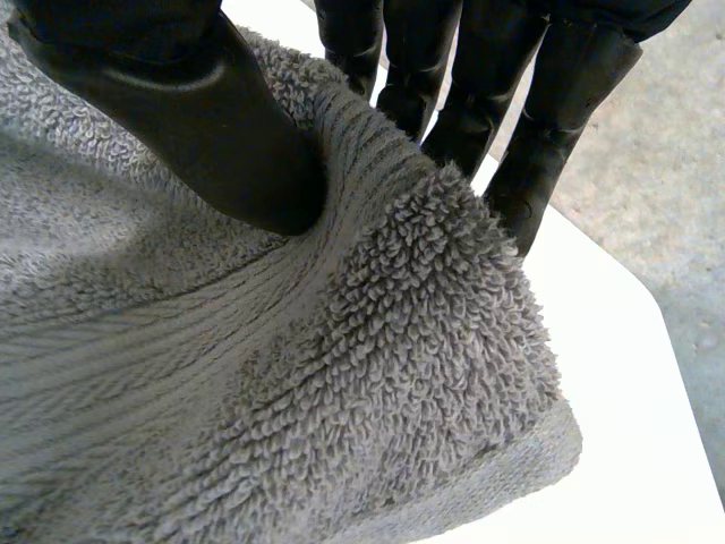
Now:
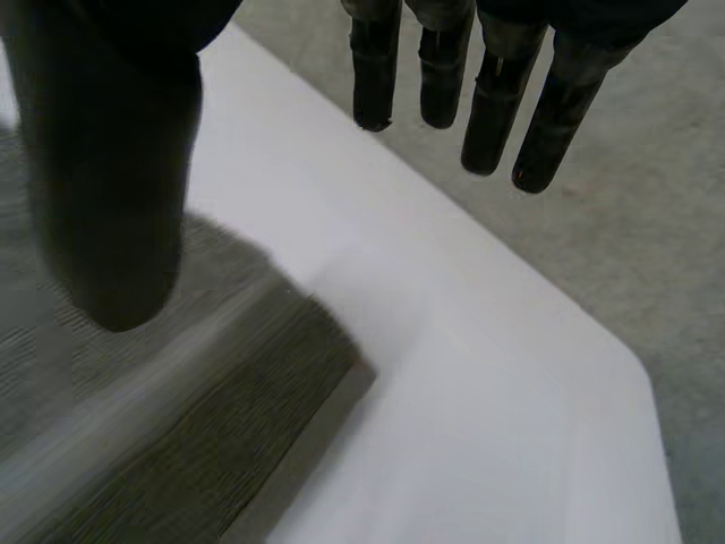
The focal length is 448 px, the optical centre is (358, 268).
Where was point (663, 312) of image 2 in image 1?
[673, 240]
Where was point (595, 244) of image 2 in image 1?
[607, 171]
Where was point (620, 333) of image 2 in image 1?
[629, 265]
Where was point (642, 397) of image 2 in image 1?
[655, 322]
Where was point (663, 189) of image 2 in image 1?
[680, 110]
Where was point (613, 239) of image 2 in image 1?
[626, 166]
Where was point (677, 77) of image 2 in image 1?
out of view
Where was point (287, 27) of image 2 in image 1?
out of view
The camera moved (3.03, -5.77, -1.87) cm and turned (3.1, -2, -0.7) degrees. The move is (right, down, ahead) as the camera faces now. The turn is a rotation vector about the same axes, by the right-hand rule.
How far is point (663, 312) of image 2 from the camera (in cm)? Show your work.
Same point in image 1: (673, 240)
Lens distortion: small
With the camera's turn undone = (673, 240) rotated by (-3.1, 2, 0.7) degrees = (697, 268)
Parallax in y = 268 - 312 = -44 px
Pixels from centre = 268 - 268 = 0 px
Depth = (focal length * move down - pixels from centre * move ahead) / parallax = (448 * (-5.77) - 0 * (-1.87)) / (-44) = (-2584.96 - 0) / (-44) = -2584.96 / (-44) = 58.7 cm
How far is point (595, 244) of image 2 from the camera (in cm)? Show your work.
Same point in image 1: (607, 171)
Lens distortion: small
With the camera's turn undone = (607, 171) rotated by (-3.1, 2, 0.7) degrees = (626, 198)
Parallax in y = 198 - 244 = -46 px
Pixels from centre = 198 - 268 = -70 px
Depth = (focal length * move down - pixels from centre * move ahead) / parallax = (448 * (-5.77) - (-70) * (-1.87)) / (-46) = (-2584.96 - 130.9) / (-46) = -2715.86 / (-46) = 59.0 cm
